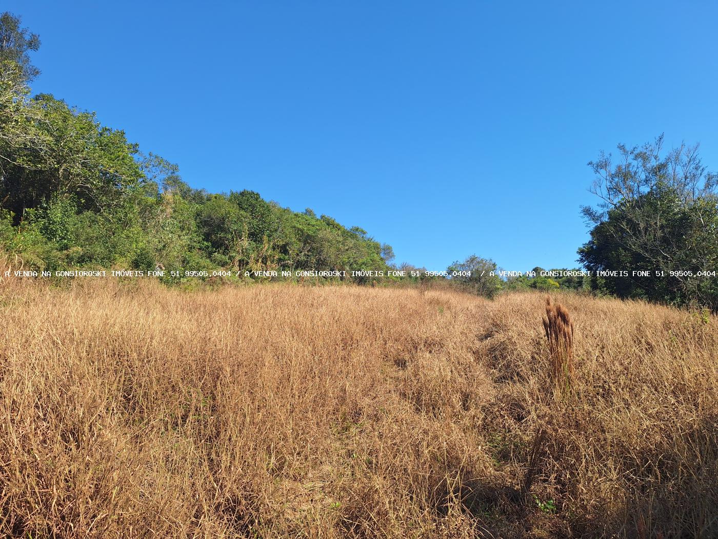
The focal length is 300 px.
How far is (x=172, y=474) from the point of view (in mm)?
2059

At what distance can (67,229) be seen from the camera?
30.9ft

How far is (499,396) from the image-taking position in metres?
3.75

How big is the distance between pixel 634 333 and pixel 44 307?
28.9 ft

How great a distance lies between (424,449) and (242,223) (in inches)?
575

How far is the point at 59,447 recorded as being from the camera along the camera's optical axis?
179 cm

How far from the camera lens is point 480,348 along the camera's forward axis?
18.1 feet

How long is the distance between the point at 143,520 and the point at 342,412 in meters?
1.86

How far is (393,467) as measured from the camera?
2307 mm

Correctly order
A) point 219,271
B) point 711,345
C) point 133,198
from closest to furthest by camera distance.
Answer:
point 711,345
point 219,271
point 133,198

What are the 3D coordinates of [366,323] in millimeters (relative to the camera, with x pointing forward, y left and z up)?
(6320, -155, -1130)

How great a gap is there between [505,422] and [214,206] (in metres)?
16.8

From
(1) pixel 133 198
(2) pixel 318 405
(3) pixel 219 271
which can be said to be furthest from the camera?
(1) pixel 133 198

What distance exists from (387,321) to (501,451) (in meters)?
4.01

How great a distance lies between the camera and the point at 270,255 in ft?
48.4

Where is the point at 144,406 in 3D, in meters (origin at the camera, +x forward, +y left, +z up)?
(2.75, 1.94, -1.24)

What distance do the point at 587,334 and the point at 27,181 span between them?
64.3 ft

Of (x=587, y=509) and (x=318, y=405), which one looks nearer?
(x=587, y=509)

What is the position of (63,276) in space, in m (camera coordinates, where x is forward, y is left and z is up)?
(7.26, 7.09, -0.17)

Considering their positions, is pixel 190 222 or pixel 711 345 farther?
pixel 190 222

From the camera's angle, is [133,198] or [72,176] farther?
[133,198]

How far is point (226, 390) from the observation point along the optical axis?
9.45ft

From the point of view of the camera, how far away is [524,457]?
2648 millimetres
